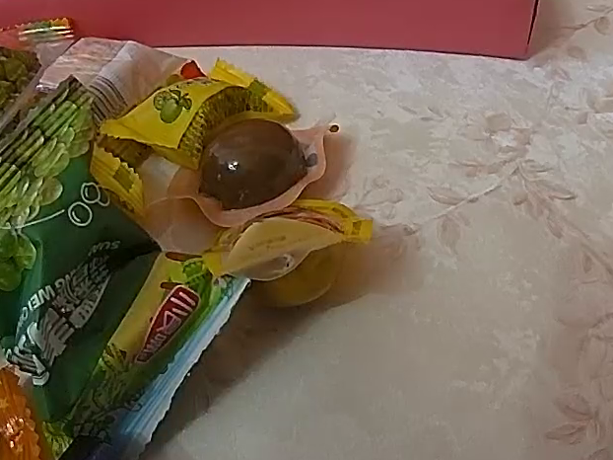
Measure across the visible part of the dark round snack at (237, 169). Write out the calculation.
Actual size ≈ 2.6 cm
Edge pixels: (202, 192), (292, 134)
Apparent size = √((292 − 202)² + (192 − 134)²) = 107 px
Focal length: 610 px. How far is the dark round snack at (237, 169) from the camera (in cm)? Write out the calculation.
Distance = focal length × actual size ÷ apparent size = 610 × 2.6 ÷ 107 = 14.8 cm
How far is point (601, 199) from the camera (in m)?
0.157
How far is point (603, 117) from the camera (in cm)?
17.7
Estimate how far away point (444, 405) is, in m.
0.123
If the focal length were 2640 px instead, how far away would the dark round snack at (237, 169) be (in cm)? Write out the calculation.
Distance = focal length × actual size ÷ apparent size = 2640 × 2.6 ÷ 107 = 64.1 cm
